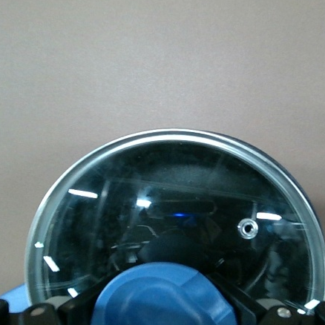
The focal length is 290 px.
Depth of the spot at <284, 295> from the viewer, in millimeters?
I'd estimate 174 millimeters.

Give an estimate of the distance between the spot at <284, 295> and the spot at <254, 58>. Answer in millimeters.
Around 185 millimeters.

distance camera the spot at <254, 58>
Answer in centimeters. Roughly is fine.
I'd say 24 centimeters.

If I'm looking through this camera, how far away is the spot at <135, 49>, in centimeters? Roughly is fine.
It's roughly 25 centimeters from the lens.

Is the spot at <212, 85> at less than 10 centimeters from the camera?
no

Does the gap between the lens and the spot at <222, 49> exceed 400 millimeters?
no

